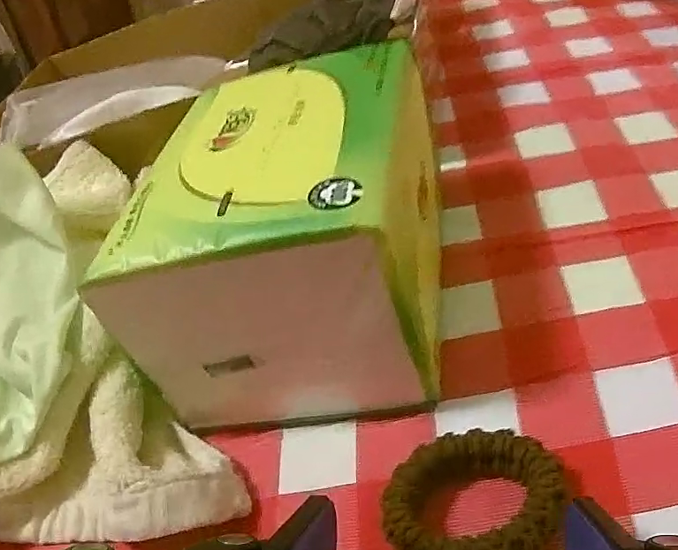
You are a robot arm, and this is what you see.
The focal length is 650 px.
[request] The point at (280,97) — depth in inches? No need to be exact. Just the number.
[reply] 9
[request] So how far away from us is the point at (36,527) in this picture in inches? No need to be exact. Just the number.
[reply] 9
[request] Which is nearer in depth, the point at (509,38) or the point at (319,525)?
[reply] point at (319,525)
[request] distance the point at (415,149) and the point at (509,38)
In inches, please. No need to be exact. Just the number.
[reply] 9
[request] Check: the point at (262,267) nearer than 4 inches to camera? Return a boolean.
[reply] false
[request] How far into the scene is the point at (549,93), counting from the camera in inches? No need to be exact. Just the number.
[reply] 14
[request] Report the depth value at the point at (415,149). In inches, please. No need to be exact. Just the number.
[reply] 9
